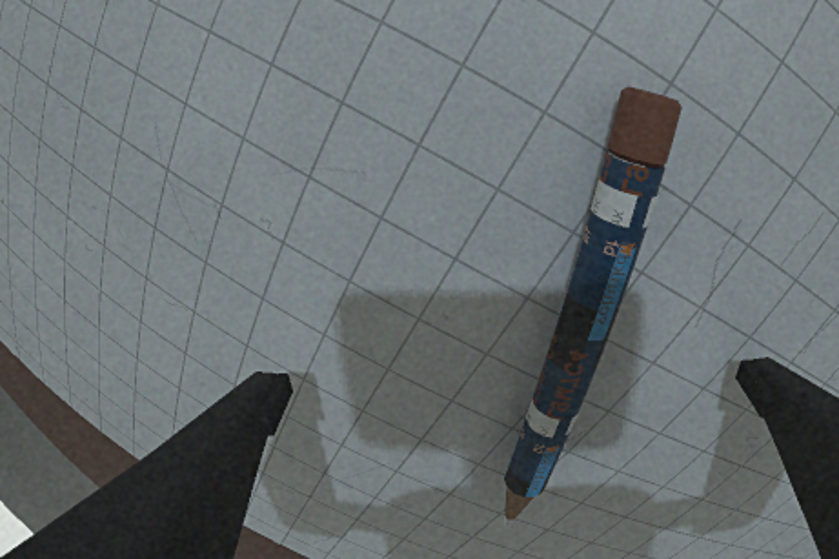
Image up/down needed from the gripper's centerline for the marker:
Up.
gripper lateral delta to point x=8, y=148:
Left by 16 cm.
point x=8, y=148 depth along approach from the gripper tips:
3 cm.
